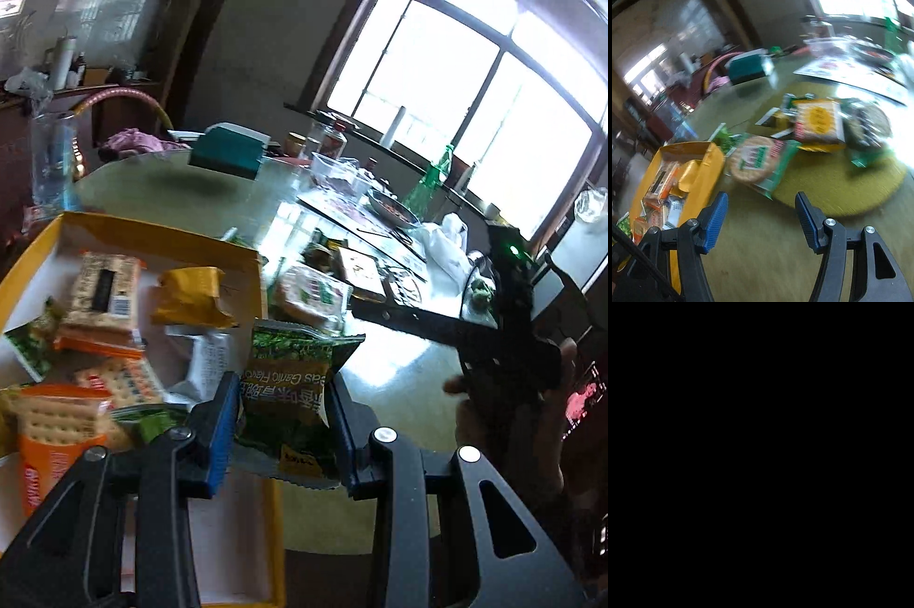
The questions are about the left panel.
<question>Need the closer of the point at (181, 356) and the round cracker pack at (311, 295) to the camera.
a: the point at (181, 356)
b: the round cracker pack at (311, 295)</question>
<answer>a</answer>
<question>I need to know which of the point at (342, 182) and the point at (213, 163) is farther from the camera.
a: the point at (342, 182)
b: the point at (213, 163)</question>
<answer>a</answer>
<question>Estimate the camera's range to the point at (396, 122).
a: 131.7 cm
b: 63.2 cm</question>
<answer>a</answer>
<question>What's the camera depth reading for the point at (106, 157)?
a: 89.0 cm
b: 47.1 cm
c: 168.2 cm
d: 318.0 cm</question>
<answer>b</answer>
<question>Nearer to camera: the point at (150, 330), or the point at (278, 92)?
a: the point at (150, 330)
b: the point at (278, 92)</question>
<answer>a</answer>
